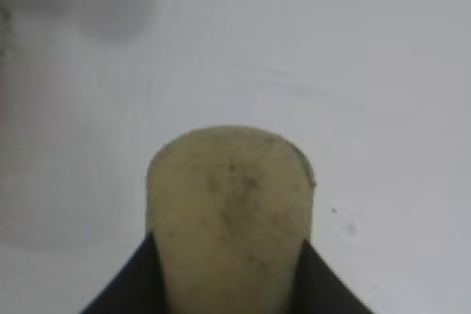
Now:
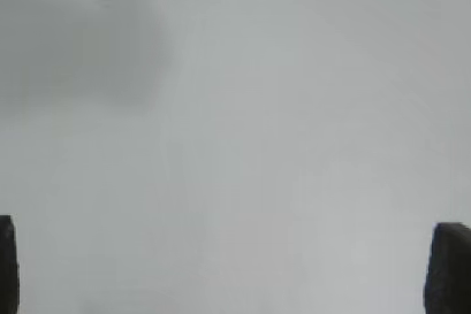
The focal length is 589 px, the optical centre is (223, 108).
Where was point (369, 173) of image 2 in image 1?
out of view
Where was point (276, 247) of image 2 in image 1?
out of view
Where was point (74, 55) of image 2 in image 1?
out of view
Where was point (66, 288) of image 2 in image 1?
out of view
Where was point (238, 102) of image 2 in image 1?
out of view
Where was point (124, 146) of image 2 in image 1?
out of view
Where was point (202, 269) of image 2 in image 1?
out of view
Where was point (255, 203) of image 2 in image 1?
out of view
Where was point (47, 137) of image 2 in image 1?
out of view
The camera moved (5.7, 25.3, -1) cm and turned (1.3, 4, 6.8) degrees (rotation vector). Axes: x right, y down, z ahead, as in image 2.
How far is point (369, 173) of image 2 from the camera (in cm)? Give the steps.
In image 1: out of view, so can't triangulate
Depth by eye ≈ 35.2 cm
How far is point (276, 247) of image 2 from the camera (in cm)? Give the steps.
In image 1: out of view, so can't triangulate
Depth by eye ≈ 34.9 cm
